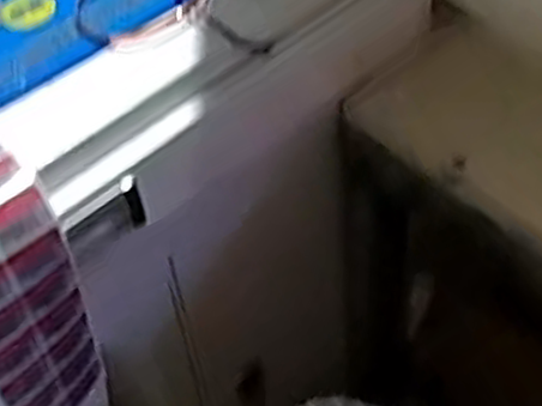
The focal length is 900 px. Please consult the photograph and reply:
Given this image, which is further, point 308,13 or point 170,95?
point 308,13

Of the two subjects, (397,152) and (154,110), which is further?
(397,152)

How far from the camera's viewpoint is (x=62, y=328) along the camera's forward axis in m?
0.54

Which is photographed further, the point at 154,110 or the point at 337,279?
the point at 337,279

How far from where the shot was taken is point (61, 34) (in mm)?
558

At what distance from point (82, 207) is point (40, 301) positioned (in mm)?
59

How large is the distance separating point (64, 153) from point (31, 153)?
0.058 ft

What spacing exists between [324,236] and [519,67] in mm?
222

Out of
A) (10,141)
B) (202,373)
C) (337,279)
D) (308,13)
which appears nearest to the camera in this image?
(10,141)

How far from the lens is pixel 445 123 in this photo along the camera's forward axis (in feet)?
2.06

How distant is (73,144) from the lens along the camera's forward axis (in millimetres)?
505

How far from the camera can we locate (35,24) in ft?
1.86

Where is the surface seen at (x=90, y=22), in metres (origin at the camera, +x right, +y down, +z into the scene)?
(-0.114, -0.115, 0.565)

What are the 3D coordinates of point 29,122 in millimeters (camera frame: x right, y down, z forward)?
(-138, -46, 511)

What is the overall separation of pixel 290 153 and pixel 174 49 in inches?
6.86

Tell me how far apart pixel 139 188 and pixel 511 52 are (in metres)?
0.30

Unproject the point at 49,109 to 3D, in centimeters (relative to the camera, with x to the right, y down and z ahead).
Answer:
(-12.8, -5.4, 51.8)

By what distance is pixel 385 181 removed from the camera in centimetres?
69.4

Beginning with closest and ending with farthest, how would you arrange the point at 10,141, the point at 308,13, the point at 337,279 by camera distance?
1. the point at 10,141
2. the point at 308,13
3. the point at 337,279

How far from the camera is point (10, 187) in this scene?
48.2 centimetres

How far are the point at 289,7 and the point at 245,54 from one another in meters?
0.09

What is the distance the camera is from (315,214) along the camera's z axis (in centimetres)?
75.4

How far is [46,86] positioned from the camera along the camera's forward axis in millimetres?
530
